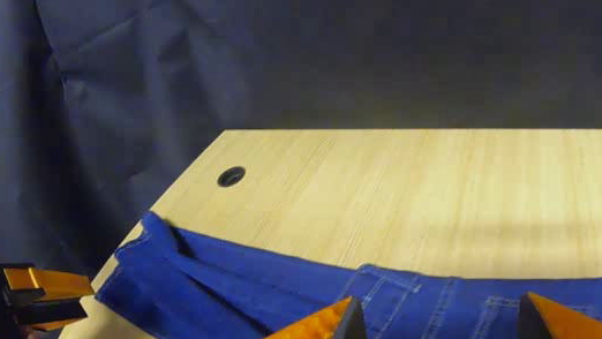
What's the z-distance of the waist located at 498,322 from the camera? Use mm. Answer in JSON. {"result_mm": 262}
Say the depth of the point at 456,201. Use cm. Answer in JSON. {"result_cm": 42.2}
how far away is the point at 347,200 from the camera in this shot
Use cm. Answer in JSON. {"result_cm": 50.3}
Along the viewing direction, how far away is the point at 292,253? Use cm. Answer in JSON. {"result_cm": 45.2}
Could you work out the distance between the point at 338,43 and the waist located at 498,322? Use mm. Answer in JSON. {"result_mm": 446}
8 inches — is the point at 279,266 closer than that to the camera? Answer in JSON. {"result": false}
